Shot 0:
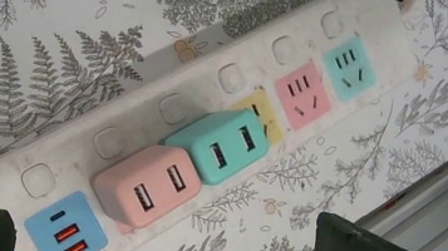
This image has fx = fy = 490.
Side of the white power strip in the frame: left.
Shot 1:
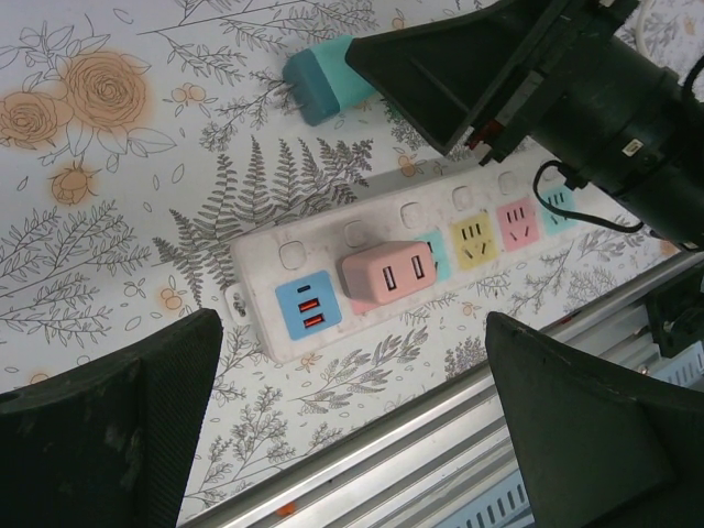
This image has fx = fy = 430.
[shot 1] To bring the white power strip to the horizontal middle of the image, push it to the left.
